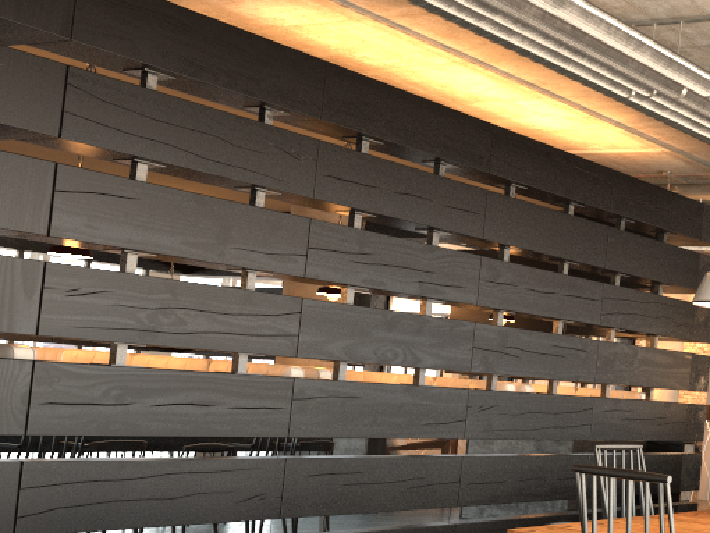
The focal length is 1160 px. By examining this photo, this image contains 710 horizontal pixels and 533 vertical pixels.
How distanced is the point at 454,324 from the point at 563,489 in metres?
1.49

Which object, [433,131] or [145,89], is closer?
[145,89]

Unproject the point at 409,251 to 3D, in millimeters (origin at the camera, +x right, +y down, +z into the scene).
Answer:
(283, -84, 6575)

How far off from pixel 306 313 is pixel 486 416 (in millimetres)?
1432

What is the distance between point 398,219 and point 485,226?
2.18 feet

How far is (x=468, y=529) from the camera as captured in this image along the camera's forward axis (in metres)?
6.90

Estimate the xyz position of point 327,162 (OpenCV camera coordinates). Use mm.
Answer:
(-110, -507, 6201)

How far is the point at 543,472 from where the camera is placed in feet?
24.2

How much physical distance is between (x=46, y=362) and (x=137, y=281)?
49cm

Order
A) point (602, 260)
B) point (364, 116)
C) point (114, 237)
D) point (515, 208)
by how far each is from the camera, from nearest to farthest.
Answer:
point (114, 237) < point (364, 116) < point (515, 208) < point (602, 260)

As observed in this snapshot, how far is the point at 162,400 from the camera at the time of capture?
18.4 feet

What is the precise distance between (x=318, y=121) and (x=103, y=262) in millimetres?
6381

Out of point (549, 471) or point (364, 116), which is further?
point (549, 471)

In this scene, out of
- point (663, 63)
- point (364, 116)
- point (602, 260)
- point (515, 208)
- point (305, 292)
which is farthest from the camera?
point (305, 292)

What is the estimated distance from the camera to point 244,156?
19.3 ft

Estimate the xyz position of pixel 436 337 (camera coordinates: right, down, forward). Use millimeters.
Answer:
(423, 387, 6714)

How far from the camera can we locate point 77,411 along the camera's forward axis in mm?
5355

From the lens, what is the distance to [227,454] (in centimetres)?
589

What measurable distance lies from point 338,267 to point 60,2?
5.53 ft

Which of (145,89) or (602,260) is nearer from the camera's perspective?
(145,89)

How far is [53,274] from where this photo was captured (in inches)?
208

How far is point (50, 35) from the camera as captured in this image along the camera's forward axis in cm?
532

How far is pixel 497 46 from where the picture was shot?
670cm
